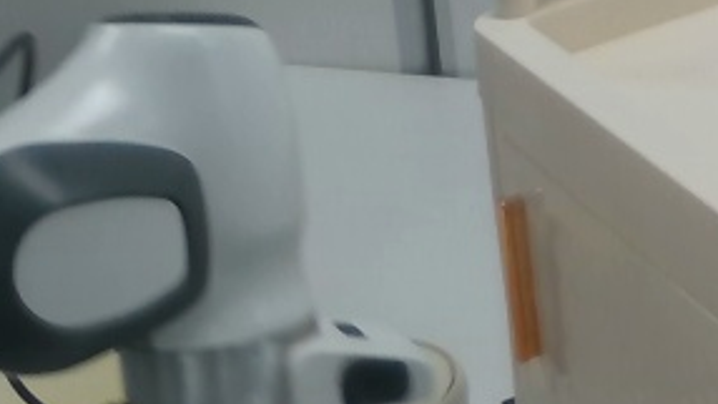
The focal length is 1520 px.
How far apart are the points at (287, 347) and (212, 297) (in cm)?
4.0
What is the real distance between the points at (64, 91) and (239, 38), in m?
0.073
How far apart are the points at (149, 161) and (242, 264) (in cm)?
6.4
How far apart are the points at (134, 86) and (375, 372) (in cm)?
16.0
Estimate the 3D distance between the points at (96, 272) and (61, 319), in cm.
2.2
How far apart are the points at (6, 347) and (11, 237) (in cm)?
4.3
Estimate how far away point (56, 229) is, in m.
0.545
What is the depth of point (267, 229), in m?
0.606
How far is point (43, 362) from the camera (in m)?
0.569
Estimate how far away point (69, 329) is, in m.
0.554
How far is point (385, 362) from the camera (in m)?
0.636
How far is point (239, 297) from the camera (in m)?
0.608
